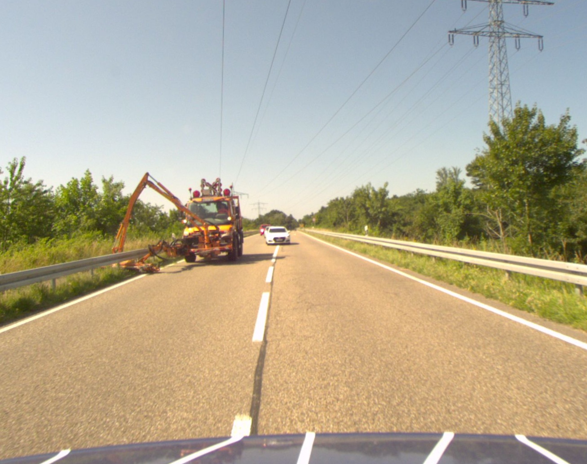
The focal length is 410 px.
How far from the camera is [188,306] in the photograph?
8850mm

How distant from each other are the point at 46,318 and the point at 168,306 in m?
2.21

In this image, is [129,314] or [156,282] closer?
[129,314]

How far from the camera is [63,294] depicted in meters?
9.56

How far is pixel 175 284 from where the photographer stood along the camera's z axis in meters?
12.1

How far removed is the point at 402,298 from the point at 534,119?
1637 cm

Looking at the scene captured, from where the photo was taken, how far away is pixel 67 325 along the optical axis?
7.42 meters

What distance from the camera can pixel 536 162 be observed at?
1938cm

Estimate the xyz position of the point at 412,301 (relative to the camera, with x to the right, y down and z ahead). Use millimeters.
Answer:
(2444, 1406, 8222)

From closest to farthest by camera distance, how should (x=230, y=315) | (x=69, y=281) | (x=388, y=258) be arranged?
(x=230, y=315) < (x=69, y=281) < (x=388, y=258)

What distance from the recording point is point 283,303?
8700 millimetres

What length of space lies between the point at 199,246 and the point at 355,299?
9.47 metres

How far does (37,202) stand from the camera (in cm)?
2280

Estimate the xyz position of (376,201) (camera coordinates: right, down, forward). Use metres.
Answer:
(8.73, -3.20, 41.86)

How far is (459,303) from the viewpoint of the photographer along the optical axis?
7.69 metres

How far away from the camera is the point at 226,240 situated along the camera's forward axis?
1702 centimetres

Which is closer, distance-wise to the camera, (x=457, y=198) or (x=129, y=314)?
(x=129, y=314)

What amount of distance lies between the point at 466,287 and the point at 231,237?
10181 mm

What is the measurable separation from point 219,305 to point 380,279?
4.85 m

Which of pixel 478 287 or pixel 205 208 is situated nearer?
pixel 478 287

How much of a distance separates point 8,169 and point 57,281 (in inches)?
565

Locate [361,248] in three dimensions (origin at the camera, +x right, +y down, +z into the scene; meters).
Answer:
(3.52, 0.81, 20.58)

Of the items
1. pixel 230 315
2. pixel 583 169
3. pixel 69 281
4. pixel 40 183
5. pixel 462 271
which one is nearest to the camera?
pixel 230 315
